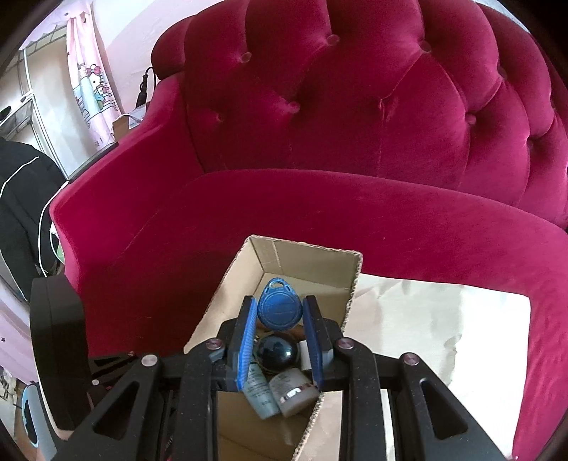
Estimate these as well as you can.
(1) Give me the direct distance from the paper at (x=444, y=319) to the blue key fob at (x=279, y=306).
[1] 0.398 m
[2] 0.192 m
Solution: 2
(2) Determine the distance from the spot at pixel (x=408, y=373) to the cardboard box at (x=305, y=255).
[1] 0.873 m
[2] 0.503 m
[3] 0.290 m
[4] 0.167 m
Solution: 4
(3) Estimate the camera's range to the paper at (x=444, y=319).
[1] 0.179 m
[2] 0.271 m
Solution: 1
